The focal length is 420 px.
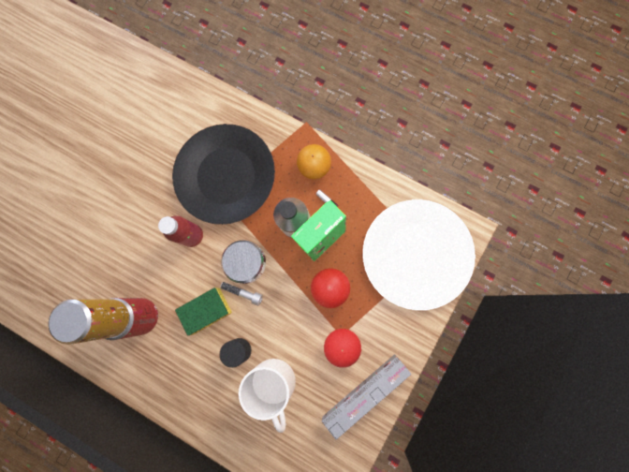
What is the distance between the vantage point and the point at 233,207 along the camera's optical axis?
874 millimetres

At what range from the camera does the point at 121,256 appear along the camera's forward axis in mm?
883

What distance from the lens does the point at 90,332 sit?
64.0cm

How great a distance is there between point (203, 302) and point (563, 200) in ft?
5.185

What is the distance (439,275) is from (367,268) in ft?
0.471

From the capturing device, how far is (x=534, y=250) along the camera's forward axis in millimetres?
1722

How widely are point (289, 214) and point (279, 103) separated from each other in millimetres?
1290

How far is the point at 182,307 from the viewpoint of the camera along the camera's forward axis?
0.826m

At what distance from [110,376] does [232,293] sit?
0.965 ft

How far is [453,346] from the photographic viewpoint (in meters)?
1.690

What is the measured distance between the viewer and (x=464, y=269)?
818 mm

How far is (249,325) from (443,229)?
0.431m

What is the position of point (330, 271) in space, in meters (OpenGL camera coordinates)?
(0.031, -0.066, -0.793)

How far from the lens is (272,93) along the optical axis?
1.900 m

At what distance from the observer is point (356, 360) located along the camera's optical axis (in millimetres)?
774

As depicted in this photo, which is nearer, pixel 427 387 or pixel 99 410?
pixel 99 410

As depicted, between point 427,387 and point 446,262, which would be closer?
point 446,262

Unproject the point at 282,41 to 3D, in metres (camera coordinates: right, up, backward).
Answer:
(-0.146, 0.888, -1.933)

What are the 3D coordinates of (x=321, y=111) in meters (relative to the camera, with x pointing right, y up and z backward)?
(0.032, 0.550, -1.871)

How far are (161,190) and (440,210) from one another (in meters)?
0.579
